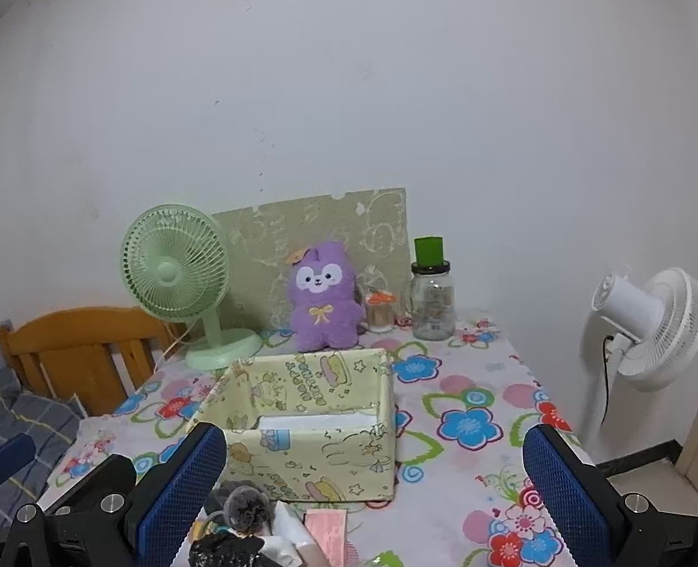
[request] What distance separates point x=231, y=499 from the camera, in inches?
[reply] 9.9in
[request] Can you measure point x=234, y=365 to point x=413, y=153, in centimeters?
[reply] 54.1cm
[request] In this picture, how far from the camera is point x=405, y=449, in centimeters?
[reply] 37.2cm
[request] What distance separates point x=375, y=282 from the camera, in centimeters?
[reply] 77.8cm
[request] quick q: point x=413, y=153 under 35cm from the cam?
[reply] no
